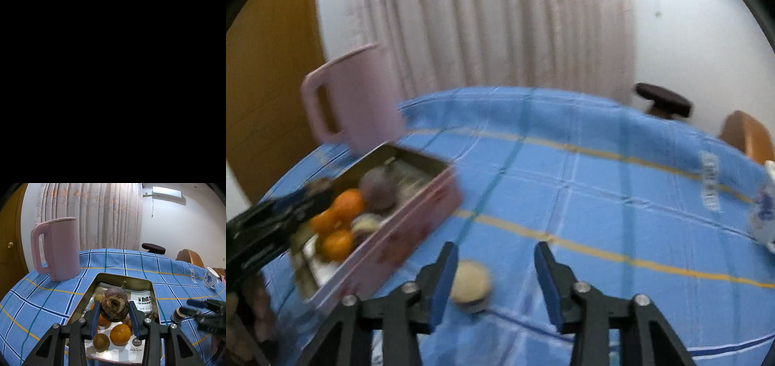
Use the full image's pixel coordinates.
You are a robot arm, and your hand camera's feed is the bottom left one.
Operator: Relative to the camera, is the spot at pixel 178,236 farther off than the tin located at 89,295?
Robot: Yes.
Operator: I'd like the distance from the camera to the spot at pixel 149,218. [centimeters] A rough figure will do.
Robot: ~202 centimeters.
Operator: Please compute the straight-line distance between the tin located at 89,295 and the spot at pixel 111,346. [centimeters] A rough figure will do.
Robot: ~13 centimeters.
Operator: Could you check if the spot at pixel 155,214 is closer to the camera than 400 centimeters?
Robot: Yes.
